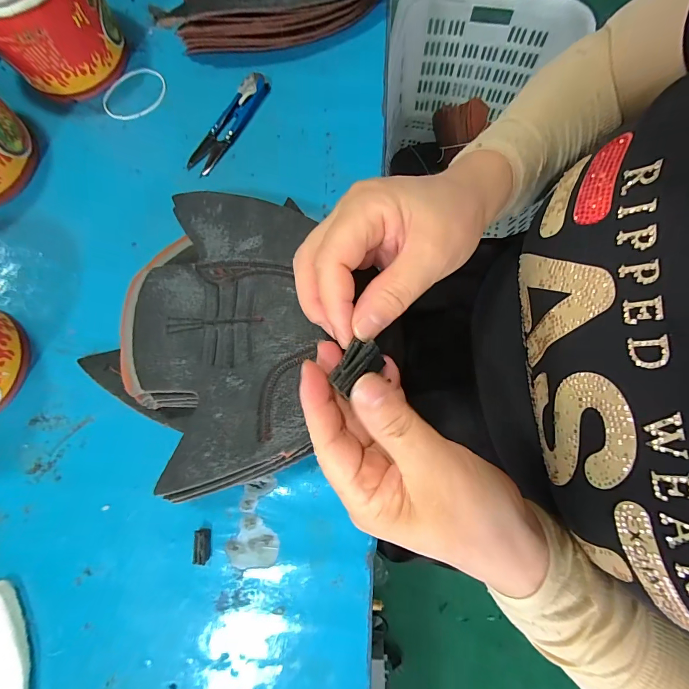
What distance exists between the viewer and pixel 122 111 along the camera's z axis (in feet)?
1.085

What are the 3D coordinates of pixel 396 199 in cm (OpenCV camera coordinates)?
(2.5, -7.0, 17.3)

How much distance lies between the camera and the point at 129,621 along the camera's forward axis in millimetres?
244

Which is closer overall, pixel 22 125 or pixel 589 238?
pixel 589 238

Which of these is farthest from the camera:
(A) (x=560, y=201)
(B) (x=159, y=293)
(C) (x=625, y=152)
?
(B) (x=159, y=293)

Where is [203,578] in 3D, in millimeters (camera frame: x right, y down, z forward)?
(-97, 161, 247)

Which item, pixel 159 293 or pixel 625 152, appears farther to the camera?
pixel 159 293

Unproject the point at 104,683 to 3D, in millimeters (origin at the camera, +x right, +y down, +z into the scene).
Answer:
(-157, 222, 234)

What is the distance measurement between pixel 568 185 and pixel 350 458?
18.5 centimetres

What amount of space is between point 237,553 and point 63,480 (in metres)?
0.139

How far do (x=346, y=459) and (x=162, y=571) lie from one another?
0.183 meters

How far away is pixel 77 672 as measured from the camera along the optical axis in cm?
23.6

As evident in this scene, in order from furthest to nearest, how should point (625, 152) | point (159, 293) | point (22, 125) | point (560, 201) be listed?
point (22, 125)
point (159, 293)
point (560, 201)
point (625, 152)

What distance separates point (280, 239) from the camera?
9.98 inches

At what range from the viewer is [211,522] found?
252mm

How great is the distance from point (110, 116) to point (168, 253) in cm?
15.3

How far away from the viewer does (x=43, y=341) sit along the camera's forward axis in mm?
291

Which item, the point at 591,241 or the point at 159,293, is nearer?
the point at 591,241

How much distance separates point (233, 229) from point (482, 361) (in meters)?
0.206

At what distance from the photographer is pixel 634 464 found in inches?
6.12

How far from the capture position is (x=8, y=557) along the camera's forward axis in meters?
0.254

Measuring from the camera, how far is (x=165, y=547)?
0.830ft
